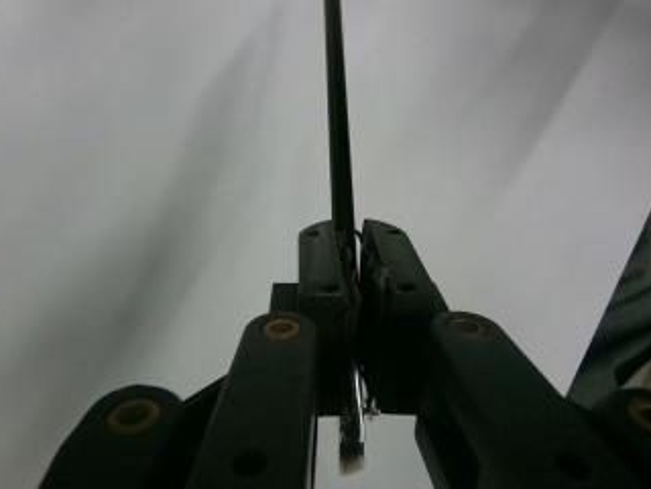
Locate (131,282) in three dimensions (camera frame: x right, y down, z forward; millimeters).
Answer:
(-82, 16, 182)

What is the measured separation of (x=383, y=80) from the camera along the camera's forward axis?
0.732ft

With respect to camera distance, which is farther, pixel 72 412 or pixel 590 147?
pixel 590 147

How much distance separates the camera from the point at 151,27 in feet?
0.63

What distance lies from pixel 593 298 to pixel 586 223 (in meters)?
0.04

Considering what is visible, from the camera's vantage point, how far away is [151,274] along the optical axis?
0.608 ft

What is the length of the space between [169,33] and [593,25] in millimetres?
241

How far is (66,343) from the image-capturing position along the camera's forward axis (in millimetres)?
174

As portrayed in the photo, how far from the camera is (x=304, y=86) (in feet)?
0.69

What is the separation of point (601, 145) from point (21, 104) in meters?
0.30

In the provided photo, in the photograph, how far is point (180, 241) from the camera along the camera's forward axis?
189 mm

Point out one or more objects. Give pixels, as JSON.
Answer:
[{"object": "thin black stick", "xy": [338, 131]}]

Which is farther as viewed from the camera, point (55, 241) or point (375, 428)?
point (375, 428)

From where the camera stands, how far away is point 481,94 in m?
0.24

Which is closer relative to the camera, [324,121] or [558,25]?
[324,121]

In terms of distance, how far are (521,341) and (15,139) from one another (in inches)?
10.14

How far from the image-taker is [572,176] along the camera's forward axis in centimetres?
25.5

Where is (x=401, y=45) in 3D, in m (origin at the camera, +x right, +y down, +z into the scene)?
(0.039, -0.102, 0.227)
